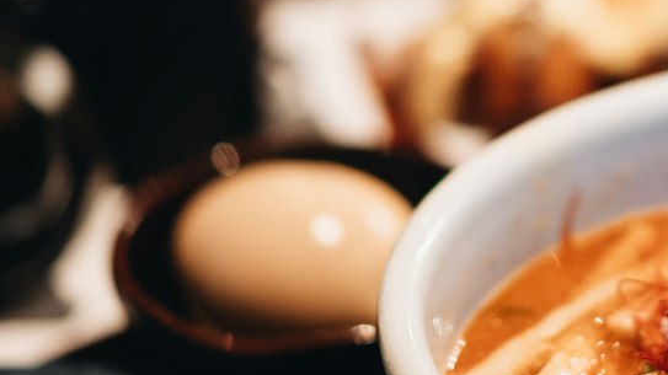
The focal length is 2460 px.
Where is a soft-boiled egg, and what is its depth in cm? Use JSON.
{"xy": [288, 245], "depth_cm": 55.2}
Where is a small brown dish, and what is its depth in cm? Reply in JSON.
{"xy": [169, 201], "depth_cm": 57.8}
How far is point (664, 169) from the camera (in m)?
0.516
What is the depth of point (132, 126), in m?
0.654
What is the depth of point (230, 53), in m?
0.652
